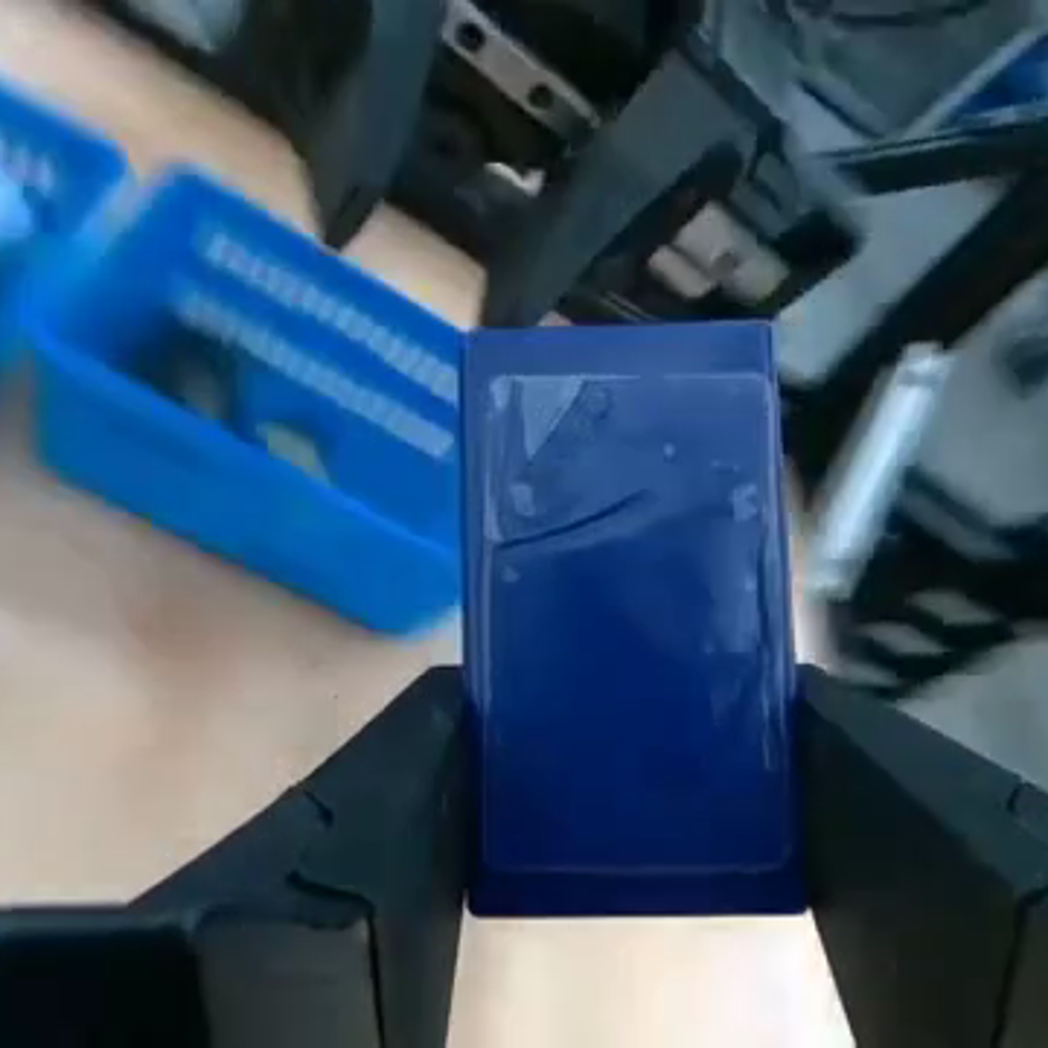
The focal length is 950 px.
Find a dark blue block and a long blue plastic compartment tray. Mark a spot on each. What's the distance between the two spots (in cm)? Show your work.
Dark blue block: at (630, 659), depth ≈ 9.0 cm
Long blue plastic compartment tray: at (344, 350), depth ≈ 34.3 cm
Offset across the image ≈ 11.0 cm
Depth offset = 34.3 - 9.0 = 25.3 cm
Straight-line distance = sqrt(offset across the image^2 + depth offset^2) = sqrt(11.0^2 + 25.3^2) = 27.6 cm
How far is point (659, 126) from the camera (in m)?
0.190
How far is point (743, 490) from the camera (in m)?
0.093
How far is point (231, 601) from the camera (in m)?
0.291
